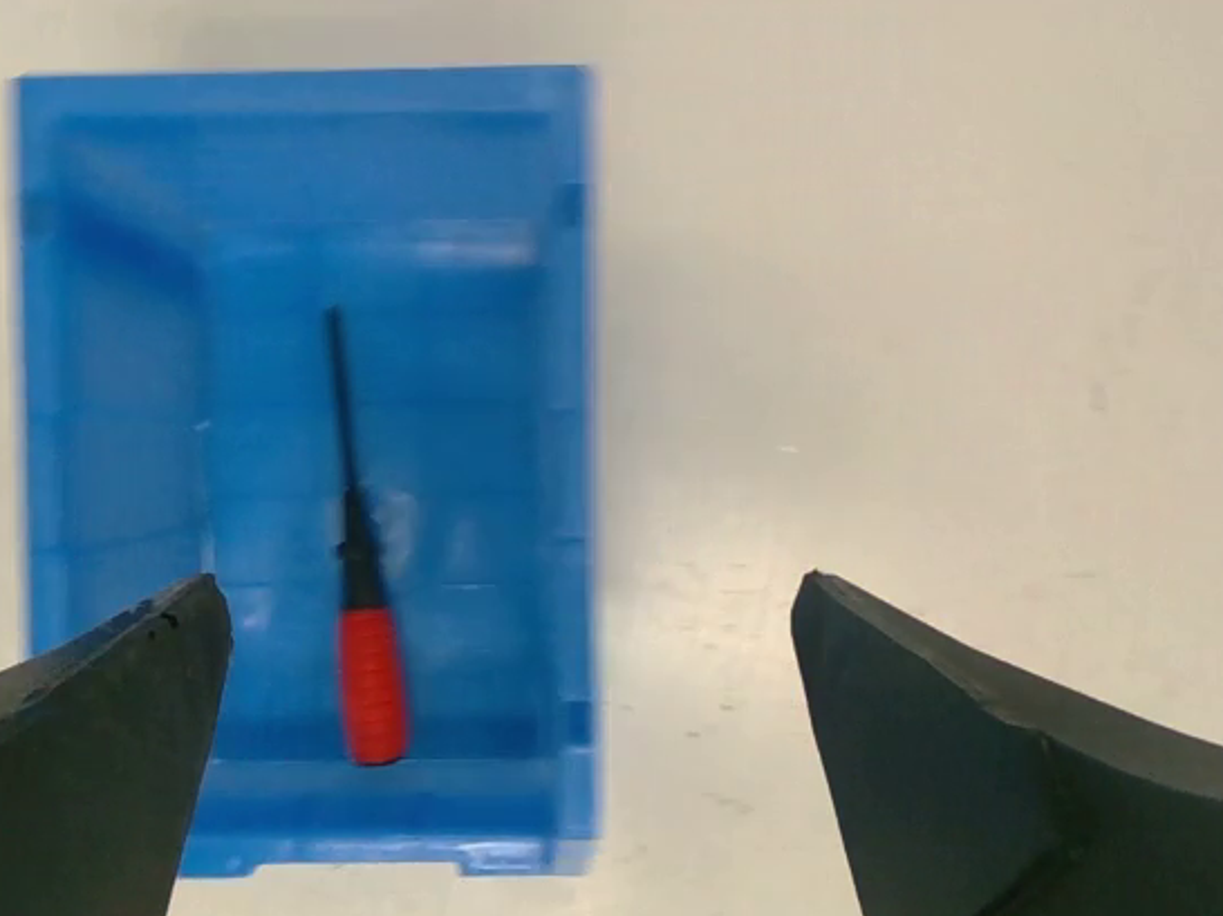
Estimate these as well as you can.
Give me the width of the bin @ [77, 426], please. 151 mm
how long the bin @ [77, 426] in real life 244 mm
